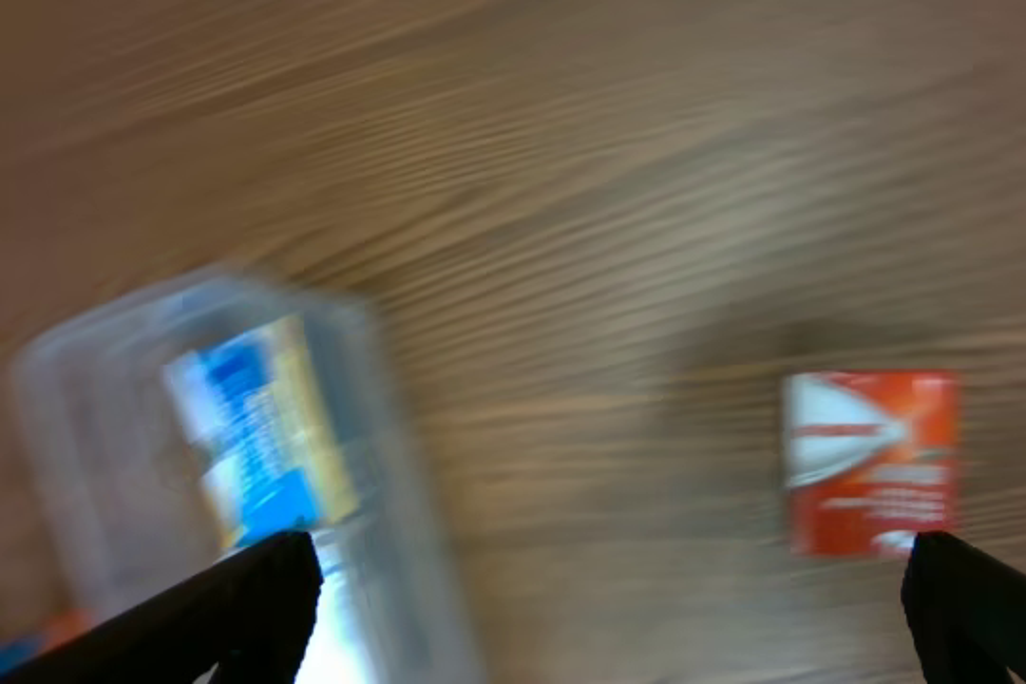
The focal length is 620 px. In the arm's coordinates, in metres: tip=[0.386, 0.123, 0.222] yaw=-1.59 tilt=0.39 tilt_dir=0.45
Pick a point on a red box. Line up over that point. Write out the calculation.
Red box: at (871, 436)
Where the gripper would land: (684, 370)
Gap right in the image ≈ 0.080 m
Gap up in the image ≈ -0.018 m
Image right, in the arm's axes = (cos(yaw), sin(yaw)) = (cos(-1.59), sin(-1.59)) = (-0.019, -1.000)
Image up, in the arm's axes = (-sin(yaw), cos(yaw)) = (1.000, -0.019)
Move = gap right * image right + gap up * image up = 0.080 * (-0.019, -1.000) + (-0.018) * (1.000, -0.019) = (-0.020, -0.080) m
Target = tip + move = (0.386, 0.123) + (-0.020, -0.080) = (0.366, 0.043) m
Length of the move = sqrt((-0.020)^2 + (-0.080)^2) = 0.082 m
Lined up to begin with (within 0.02 m)? 0.082 >= 0.02, so no
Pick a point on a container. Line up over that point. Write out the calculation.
Container: at (116, 468)
Where the gripper would land: (684, 370)
Gap right in the image ≈ -0.359 m
Gap up in the image ≈ -0.077 m
Image right, in the arm's axes = (cos(yaw), sin(yaw)) = (cos(-1.59), sin(-1.59)) = (-0.019, -1.000)
Image up, in the arm's axes = (-sin(yaw), cos(yaw)) = (1.000, -0.019)
Move = gap right * image right + gap up * image up = -0.359 * (-0.019, -1.000) + (-0.077) * (1.000, -0.019) = (-0.070, 0.360) m
Target = tip + move = (0.386, 0.123) + (-0.070, 0.360) = (0.316, 0.483) m
Length of the move = sqrt((-0.070)^2 + 0.360^2) = 0.367 m
Lined up to begin with (within 0.02 m)? 0.367 >= 0.02, so no
